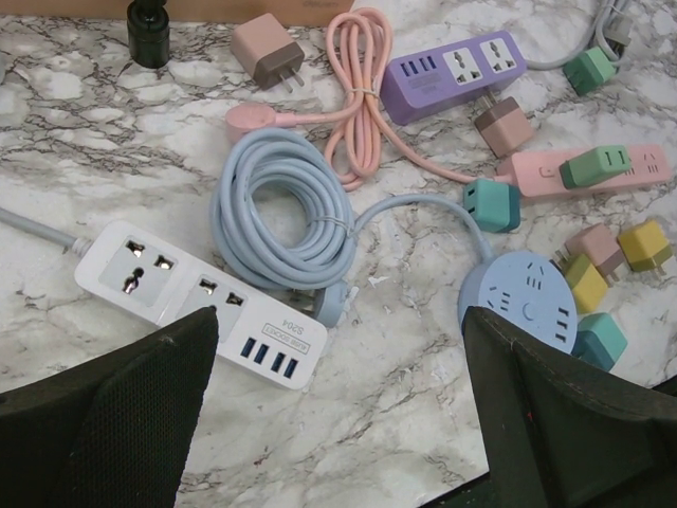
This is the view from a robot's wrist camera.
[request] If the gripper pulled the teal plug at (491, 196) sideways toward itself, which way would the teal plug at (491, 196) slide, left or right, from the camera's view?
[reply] left
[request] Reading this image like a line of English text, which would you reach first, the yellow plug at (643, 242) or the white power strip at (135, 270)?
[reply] the white power strip
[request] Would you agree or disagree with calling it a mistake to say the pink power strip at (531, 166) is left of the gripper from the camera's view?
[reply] agree
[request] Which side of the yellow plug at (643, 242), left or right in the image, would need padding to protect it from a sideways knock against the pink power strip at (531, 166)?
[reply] left
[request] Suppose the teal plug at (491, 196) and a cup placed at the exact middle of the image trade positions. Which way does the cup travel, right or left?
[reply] right
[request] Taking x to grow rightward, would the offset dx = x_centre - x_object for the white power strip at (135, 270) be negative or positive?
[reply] positive
